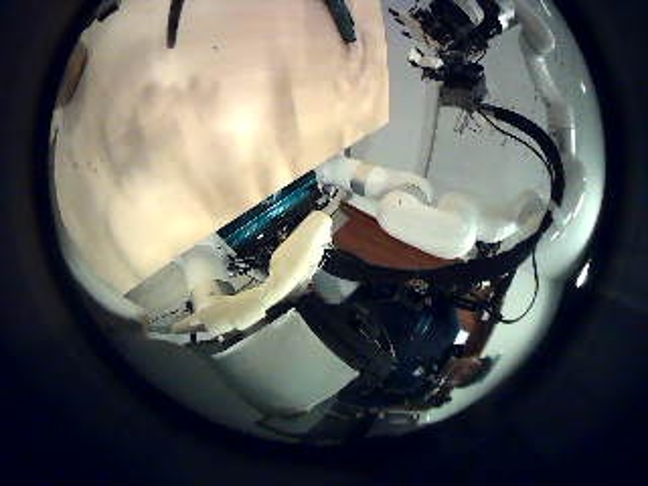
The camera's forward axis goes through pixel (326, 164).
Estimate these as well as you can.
What's the spatial distance between pixel (x=209, y=199) and pixel (x=264, y=90)?
225 mm
hey which is further back, pixel (x=416, y=112) or pixel (x=264, y=90)
pixel (x=416, y=112)
Say how far pixel (x=306, y=142) is from pixel (x=359, y=33).
384 mm
Give the 3D distance separating pixel (x=416, y=112) and pixel (x=197, y=179).
1212 mm
Next: depth of pixel (x=306, y=142) minus depth of pixel (x=304, y=71).
67 mm
What is the distance between the camera and pixel (x=209, y=199)?
233 mm
